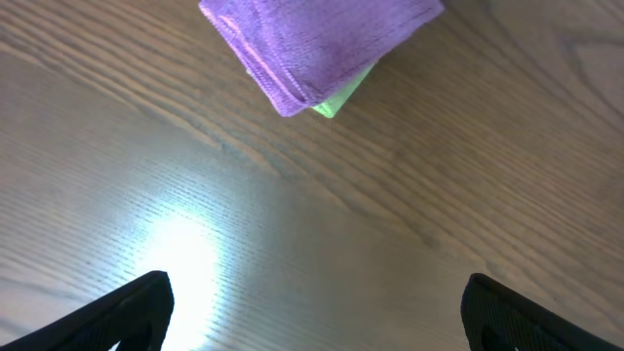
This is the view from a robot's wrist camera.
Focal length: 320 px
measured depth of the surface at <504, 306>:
7 cm.
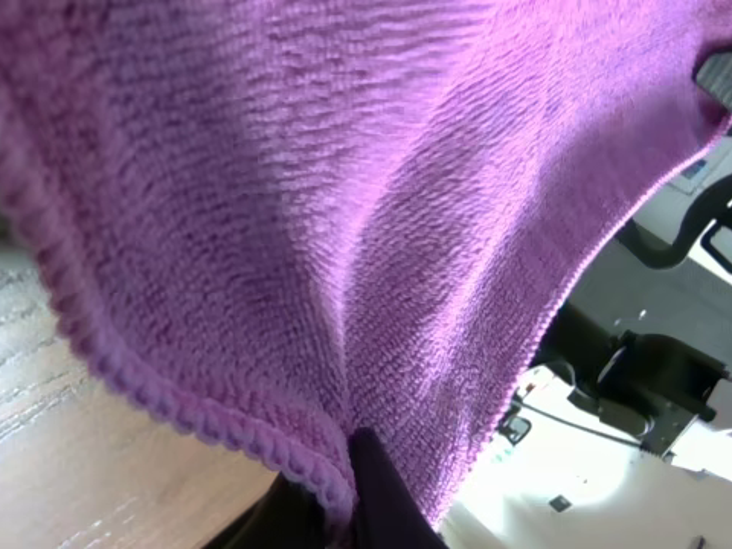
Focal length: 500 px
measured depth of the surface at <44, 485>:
10 cm.
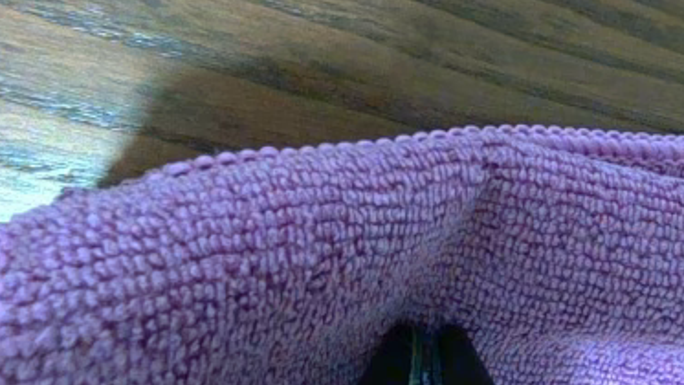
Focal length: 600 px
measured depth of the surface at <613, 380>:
10 cm.
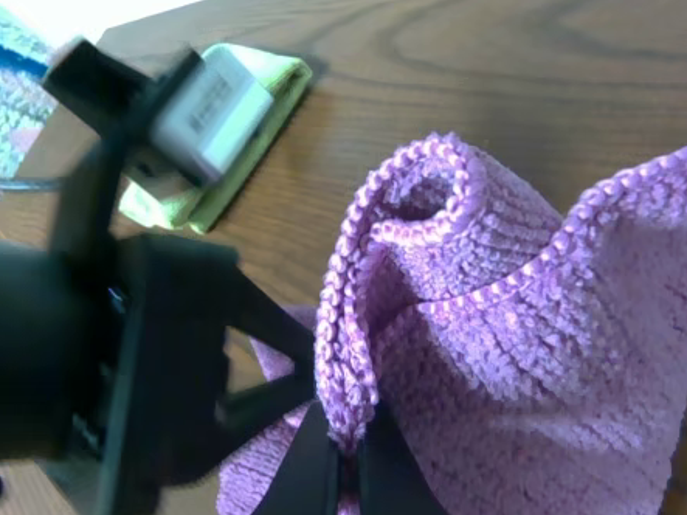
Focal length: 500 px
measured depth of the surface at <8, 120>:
92 cm.
